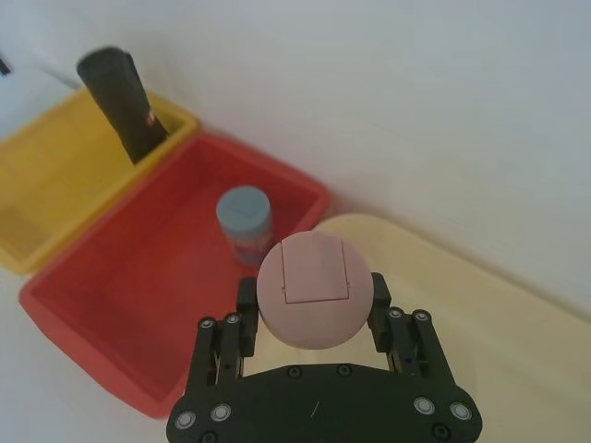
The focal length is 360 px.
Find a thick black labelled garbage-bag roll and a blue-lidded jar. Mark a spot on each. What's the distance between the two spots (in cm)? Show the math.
Thick black labelled garbage-bag roll: pixel (107, 71), depth: about 32.7 cm
Blue-lidded jar: pixel (243, 209), depth: about 32.8 cm
Gap across the image: about 17.7 cm
Depth gap = 32.8 - 32.7 = 0.1 cm
Distance = sqrt(gap across the image^2 + depth gap^2) = sqrt(17.7^2 + 0.1^2) = 17.7 cm
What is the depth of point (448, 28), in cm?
19.7
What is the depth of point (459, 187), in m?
0.273
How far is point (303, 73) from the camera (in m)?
0.287
